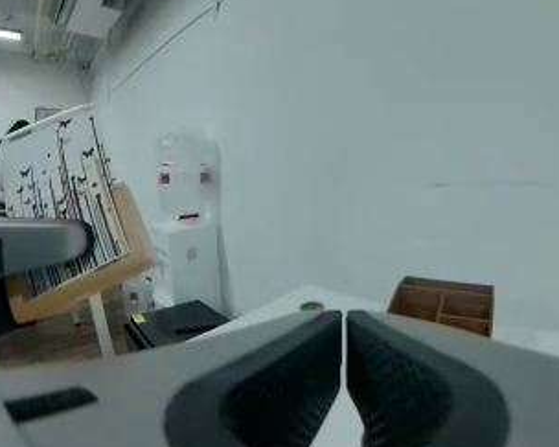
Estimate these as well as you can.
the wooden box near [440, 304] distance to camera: 475 millimeters
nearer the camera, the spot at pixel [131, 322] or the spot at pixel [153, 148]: the spot at pixel [131, 322]
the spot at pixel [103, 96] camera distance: 3698 millimeters
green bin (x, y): not in frame
